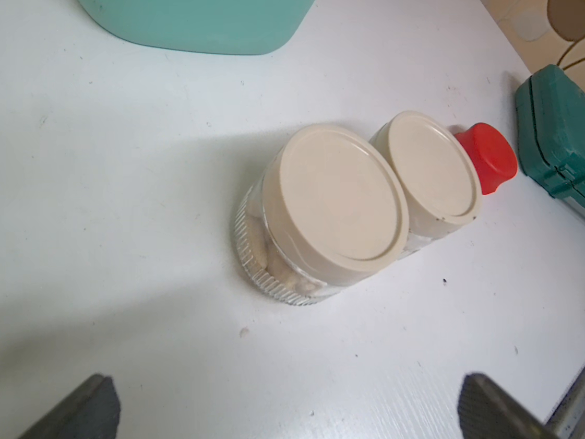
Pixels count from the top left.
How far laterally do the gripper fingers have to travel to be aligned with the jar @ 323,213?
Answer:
right 1.7 centimetres
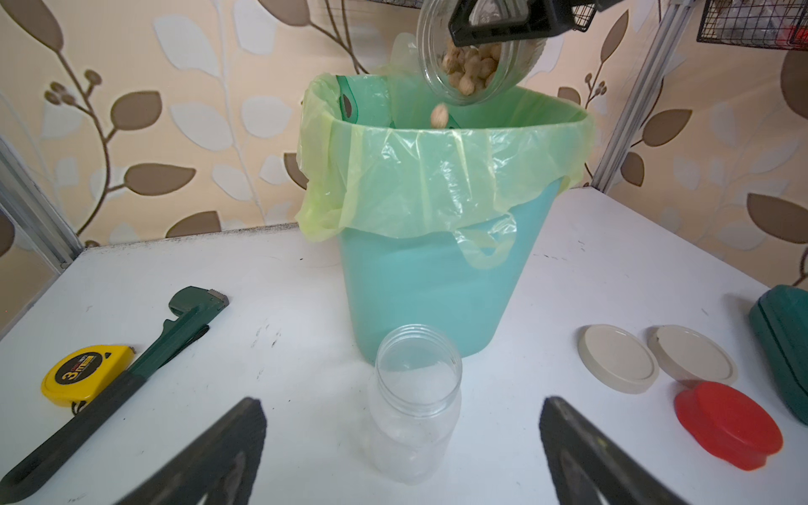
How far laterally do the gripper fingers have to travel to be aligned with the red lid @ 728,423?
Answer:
right 31.5 centimetres
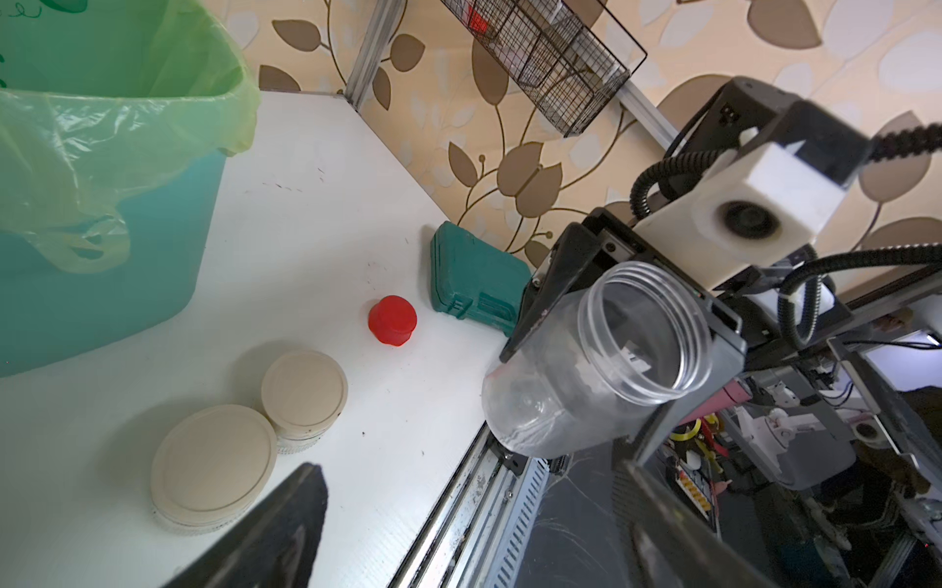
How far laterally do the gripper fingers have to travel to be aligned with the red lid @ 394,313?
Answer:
left 11.2 centimetres
